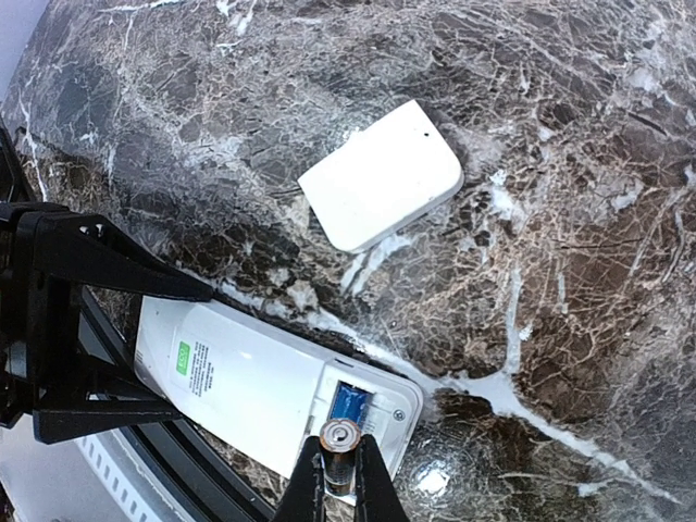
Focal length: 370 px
The point at (209,160) lies at roughly 17 cm from the camera.
The distance separating the point at (131,311) and the point at (145,63) is roughly 16 cm.
In the real scene, the point at (209,160) and the point at (492,422) are separated by 17 cm, point to point.
The vector from the point at (291,56) to the point at (561,306) has a length of 16 cm.
